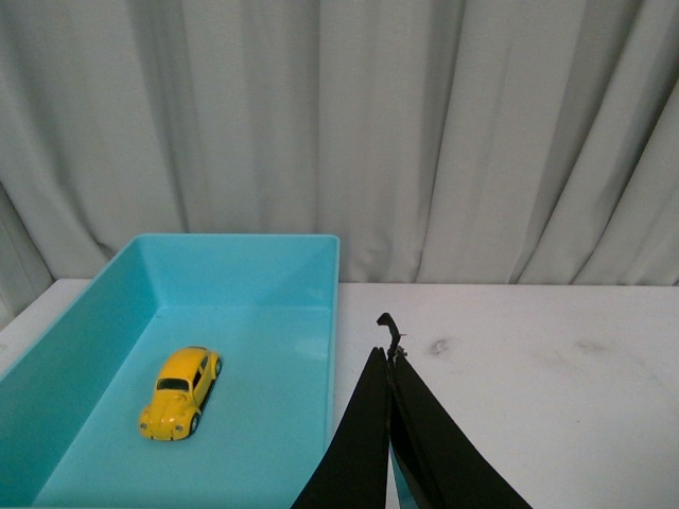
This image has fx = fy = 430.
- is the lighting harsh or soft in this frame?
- The lighting is soft and fairly even, with no harsh shadows.
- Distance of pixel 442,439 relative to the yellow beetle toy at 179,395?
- 0.345 meters
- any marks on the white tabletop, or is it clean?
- It has a few faint greyish smudges on it.
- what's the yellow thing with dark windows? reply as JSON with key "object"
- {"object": "toy car"}
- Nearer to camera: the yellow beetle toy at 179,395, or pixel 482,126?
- the yellow beetle toy at 179,395
